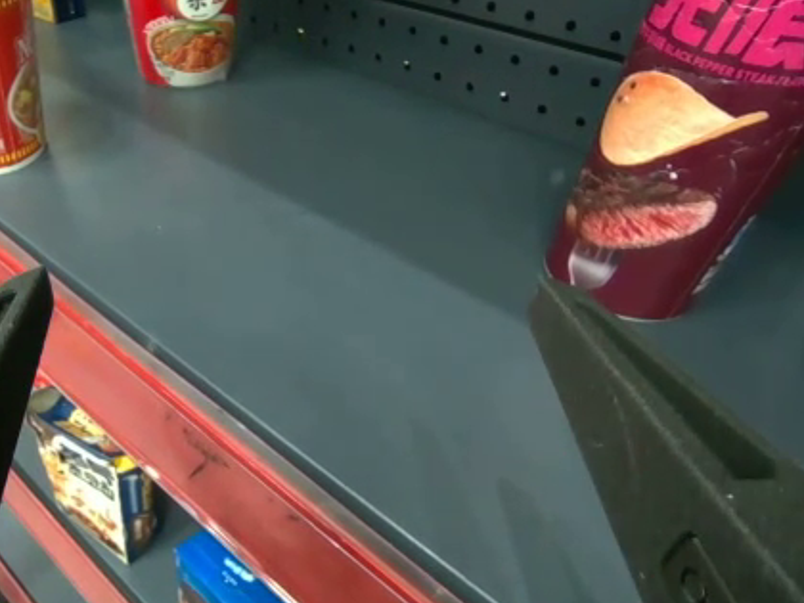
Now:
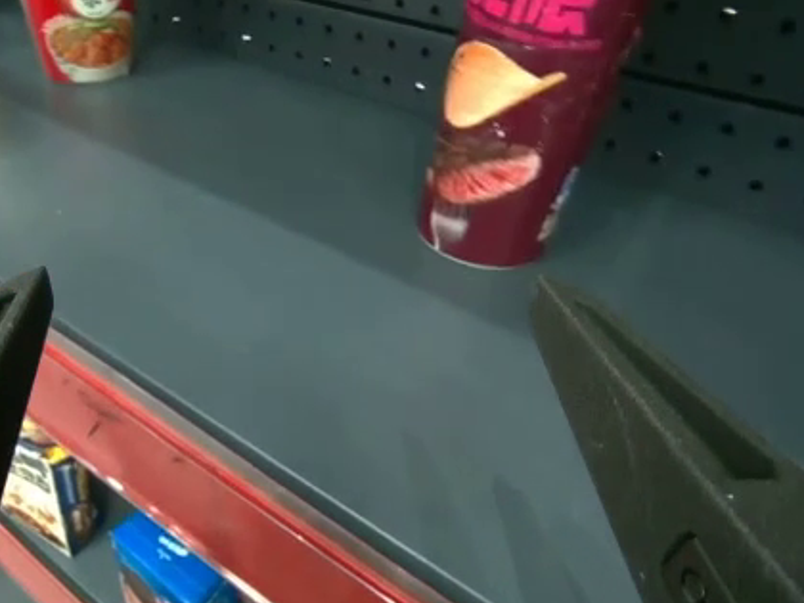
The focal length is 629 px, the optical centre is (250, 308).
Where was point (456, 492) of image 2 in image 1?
[613, 588]
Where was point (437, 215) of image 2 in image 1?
[576, 257]
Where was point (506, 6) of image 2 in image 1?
[703, 33]
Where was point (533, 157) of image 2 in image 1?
[707, 204]
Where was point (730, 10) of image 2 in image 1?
out of view
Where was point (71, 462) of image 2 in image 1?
[138, 472]
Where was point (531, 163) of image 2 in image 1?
[703, 210]
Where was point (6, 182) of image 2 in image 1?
[105, 192]
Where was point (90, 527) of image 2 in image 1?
[149, 536]
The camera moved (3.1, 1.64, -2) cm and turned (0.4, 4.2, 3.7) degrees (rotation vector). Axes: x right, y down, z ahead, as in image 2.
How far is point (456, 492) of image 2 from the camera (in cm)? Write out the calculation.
Same point in image 1: (613, 588)
Lens distortion: small
Without the rotation = (613, 588) rotated by (-0.4, -4.2, -3.7) degrees = (571, 560)
Disparity in x = 571 - 456 = 115 px
Pixels from centre = 571 - 250 = 321 px
Depth = (focal length × move right - pixels from centre × move ahead) / disparity = (629 × 3.1 - 321 × (-2)) / 115 = (1949.9 - (-642)) / 115 = 2591.9 / 115 = 22.5 cm
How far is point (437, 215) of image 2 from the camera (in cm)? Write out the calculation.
Same point in image 1: (576, 257)
Lens distortion: small
Without the rotation = (576, 257) rotated by (-0.4, -4.2, -3.7) degrees = (516, 244)
Disparity in x = 516 - 437 = 79 px
Pixels from centre = 516 - 250 = 266 px
Depth = (focal length × move right - pixels from centre × move ahead) / disparity = (629 × 3.1 - 266 × (-2)) / 79 = (1949.9 - (-532)) / 79 = 2481.9 / 79 = 31.4 cm
